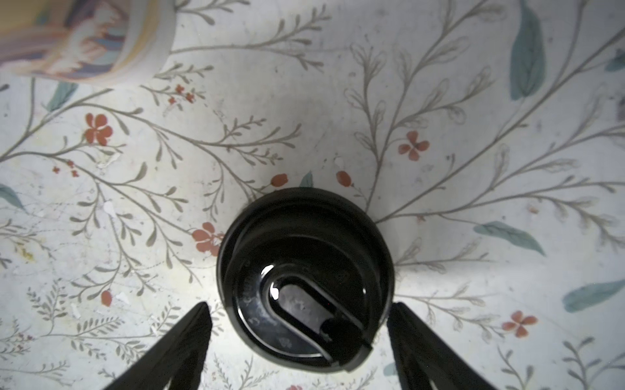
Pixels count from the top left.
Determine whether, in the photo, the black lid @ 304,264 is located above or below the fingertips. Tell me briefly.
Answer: In the photo, the black lid @ 304,264 is above the fingertips.
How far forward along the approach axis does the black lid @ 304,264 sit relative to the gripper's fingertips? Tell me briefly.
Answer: 0.4 inches more.
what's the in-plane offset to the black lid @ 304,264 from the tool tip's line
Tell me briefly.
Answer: About 0.0 inches to the right and 0.8 inches up.
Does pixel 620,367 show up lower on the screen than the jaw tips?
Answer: Yes.
